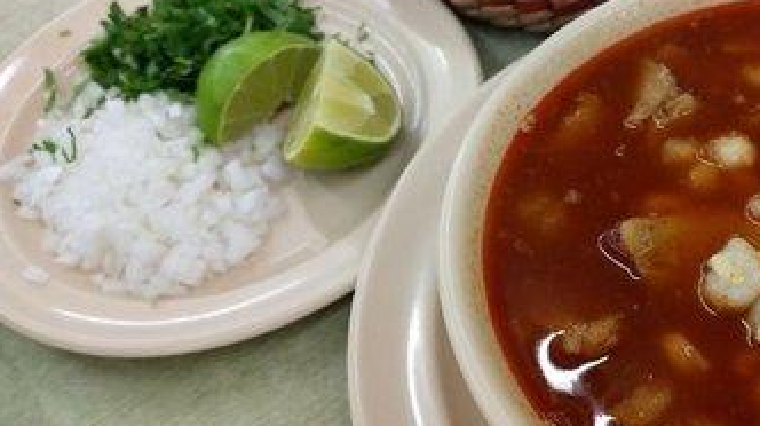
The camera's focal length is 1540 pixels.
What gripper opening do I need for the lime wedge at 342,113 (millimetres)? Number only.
30
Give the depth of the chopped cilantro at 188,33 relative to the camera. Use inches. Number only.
16.4
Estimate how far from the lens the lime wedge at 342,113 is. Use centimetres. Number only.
38.8
